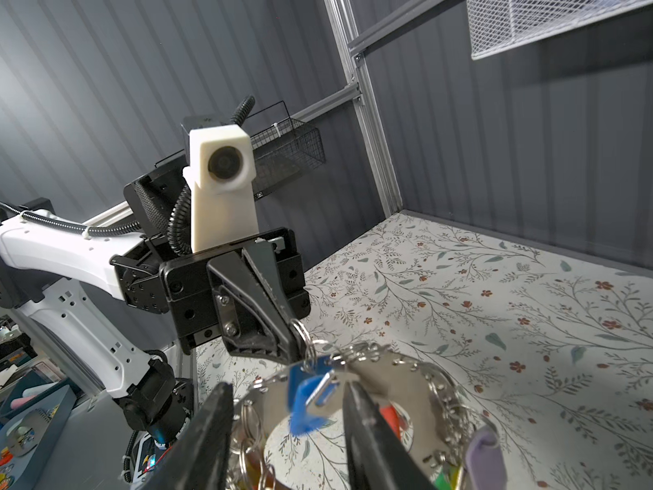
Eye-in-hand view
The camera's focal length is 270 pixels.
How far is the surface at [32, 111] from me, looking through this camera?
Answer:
About 496 millimetres from the camera.
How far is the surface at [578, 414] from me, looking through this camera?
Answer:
About 358 millimetres from the camera.
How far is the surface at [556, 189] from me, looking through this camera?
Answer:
About 550 millimetres from the camera.
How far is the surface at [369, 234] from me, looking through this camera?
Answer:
About 857 millimetres from the camera.
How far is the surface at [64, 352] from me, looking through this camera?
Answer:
About 615 millimetres from the camera.
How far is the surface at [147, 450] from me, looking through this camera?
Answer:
About 480 millimetres from the camera.
